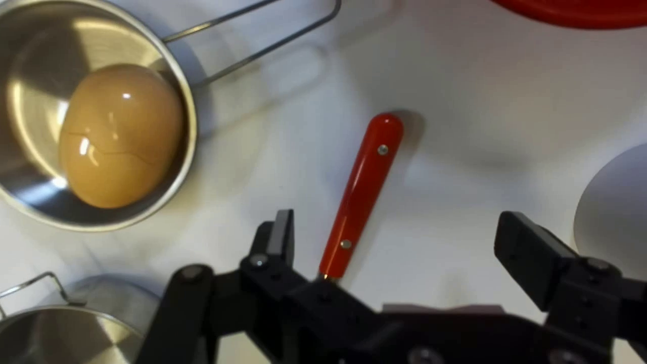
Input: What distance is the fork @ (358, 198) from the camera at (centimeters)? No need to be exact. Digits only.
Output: 19
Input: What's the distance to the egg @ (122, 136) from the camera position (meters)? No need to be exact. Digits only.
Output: 0.15
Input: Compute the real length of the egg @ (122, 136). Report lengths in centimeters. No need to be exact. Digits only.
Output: 6
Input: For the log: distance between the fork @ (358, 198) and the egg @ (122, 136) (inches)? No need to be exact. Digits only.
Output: 4
